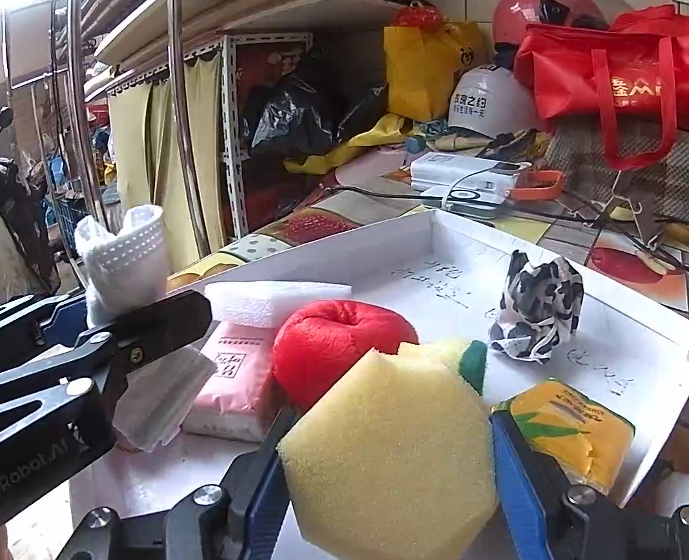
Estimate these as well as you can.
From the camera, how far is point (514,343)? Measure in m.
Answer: Around 0.201 m.
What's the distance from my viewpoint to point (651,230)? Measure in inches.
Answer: I'd estimate 13.5 in.
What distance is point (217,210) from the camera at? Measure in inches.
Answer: Close to 41.0 in.
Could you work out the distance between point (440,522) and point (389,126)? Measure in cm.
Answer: That's roughly 85.9 cm.
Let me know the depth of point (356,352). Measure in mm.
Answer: Roughly 168 mm.
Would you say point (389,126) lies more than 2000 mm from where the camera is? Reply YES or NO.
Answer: NO.
